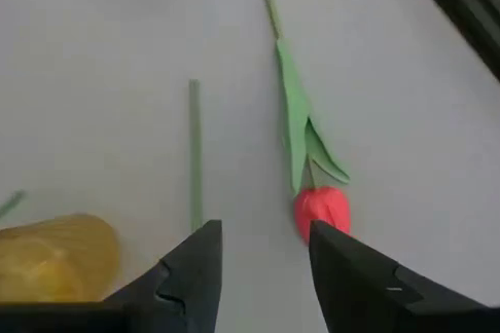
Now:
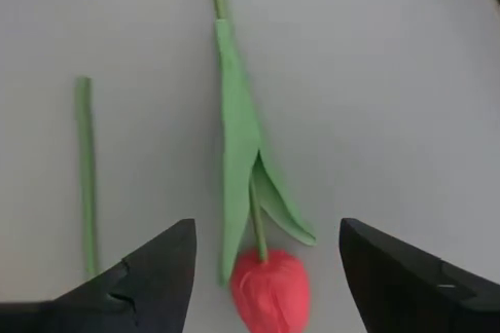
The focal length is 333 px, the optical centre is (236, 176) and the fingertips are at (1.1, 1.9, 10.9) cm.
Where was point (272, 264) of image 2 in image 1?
[322, 192]
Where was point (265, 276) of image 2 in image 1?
[320, 198]
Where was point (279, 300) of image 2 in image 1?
[330, 212]
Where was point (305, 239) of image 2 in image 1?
[343, 179]
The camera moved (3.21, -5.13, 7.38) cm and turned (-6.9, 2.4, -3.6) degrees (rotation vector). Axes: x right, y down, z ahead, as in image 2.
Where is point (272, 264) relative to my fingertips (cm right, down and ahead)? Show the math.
Match in image 1: (322, 192)
Lens distortion: small
Without the rotation = (322, 192) rotated by (6.9, -2.4, 3.6) degrees = (307, 157)
Disparity in y = 157 - 264 = -107 px
Pixels from centre = 157 - 176 = -19 px
Depth = (focal length * move down - pixels from centre * move ahead) / disparity = (333 * (-5.13) - (-19) * 7.38) / (-107) = (-1708.29 - (-140.22)) / (-107) = -1568.07 / (-107) = 14.7 cm
Right of the camera = (x - centre x) * depth / focal length = (272 - 236) * 14.7 / 333 = 1.6 cm
Down from the camera = (y - centre y) * depth / focal length = (264 - 176) * 14.7 / 333 = 3.9 cm
Offset = (right, down, depth) - fingertips = (1.6, 3.9, 14.7) - (1.1, 1.9, 10.9) = (0.5, 2.0, 3.8) cm
Is that point where the fingertips would close? no
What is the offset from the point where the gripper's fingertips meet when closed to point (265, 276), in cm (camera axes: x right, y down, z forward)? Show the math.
Match in image 1: (320, 198)
Lens distortion: small
Without the rotation = (320, 198) rotated by (6.9, -2.4, 3.6) degrees = (305, 163)
Disparity in y = 163 - 276 = -113 px
Pixels from centre = 163 - 176 = -13 px
Depth = (focal length * move down - pixels from centre * move ahead) / disparity = (333 * (-5.13) - (-13) * 7.38) / (-113) = (-1708.29 - (-95.94)) / (-113) = -1612.35 / (-113) = 14.3 cm
Right of the camera = (x - centre x) * depth / focal length = (265 - 236) * 14.3 / 333 = 1.2 cm
Down from the camera = (y - centre y) * depth / focal length = (276 - 176) * 14.3 / 333 = 4.3 cm
Offset = (right, down, depth) - fingertips = (1.2, 4.3, 14.3) - (1.1, 1.9, 10.9) = (0.1, 2.4, 3.4) cm
Is that point where the fingertips would close? no
